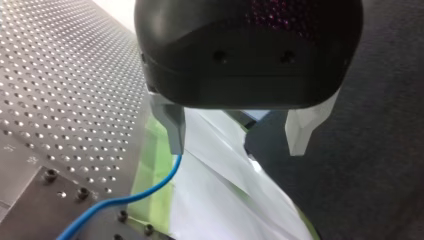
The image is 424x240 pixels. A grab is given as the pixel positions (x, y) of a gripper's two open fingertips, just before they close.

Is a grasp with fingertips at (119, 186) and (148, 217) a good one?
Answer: No

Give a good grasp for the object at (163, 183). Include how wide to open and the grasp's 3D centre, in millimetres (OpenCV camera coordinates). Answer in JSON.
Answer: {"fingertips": [[149, 179], [166, 197]], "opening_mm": 30, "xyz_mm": [-68, 69, 357]}

